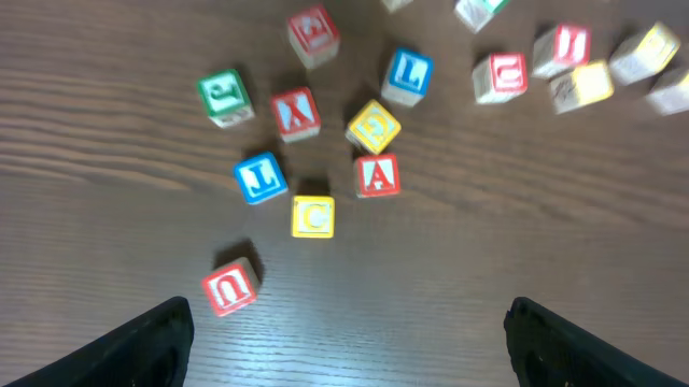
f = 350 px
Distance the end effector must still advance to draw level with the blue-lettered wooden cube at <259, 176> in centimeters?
16.2 cm.
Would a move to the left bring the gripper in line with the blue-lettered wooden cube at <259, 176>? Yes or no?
Yes.
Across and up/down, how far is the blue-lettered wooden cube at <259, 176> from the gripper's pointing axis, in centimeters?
6.3 cm to the left, 2.8 cm down.
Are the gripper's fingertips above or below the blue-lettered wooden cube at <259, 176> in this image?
Below.
